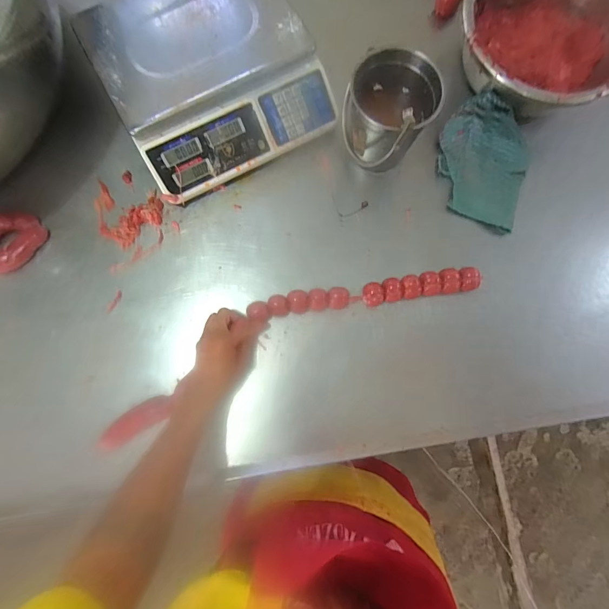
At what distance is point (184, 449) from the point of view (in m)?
0.419

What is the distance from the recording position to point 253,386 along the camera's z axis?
0.551m

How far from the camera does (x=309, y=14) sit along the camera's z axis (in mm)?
717

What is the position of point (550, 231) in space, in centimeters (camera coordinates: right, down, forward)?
(44.3, -13.2, 62.1)

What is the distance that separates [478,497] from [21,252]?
1573 mm

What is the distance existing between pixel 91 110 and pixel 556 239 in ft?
2.947

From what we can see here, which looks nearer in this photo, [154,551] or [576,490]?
[154,551]

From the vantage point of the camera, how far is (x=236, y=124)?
55.3 centimetres

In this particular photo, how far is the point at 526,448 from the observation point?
1345 mm

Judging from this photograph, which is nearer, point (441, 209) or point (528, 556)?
point (441, 209)

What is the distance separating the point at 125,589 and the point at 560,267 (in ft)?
2.513

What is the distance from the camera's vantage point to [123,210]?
591 millimetres

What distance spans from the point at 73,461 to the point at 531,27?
3.814ft

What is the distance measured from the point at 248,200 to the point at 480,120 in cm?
41.1

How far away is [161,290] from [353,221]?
347 mm

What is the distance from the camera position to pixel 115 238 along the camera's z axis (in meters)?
0.583

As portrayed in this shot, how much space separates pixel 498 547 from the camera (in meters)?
1.310

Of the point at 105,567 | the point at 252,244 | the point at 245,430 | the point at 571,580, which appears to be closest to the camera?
the point at 105,567

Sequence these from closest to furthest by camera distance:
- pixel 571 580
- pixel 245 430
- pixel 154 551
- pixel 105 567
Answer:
pixel 105 567 < pixel 154 551 < pixel 245 430 < pixel 571 580

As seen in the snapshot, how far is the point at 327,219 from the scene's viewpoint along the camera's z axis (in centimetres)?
59.7

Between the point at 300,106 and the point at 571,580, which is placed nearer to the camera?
the point at 300,106

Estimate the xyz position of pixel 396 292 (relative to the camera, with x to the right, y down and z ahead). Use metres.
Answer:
(0.150, -0.019, 0.562)

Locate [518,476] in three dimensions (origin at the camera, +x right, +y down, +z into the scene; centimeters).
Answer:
(82.5, 66.1, 132.8)
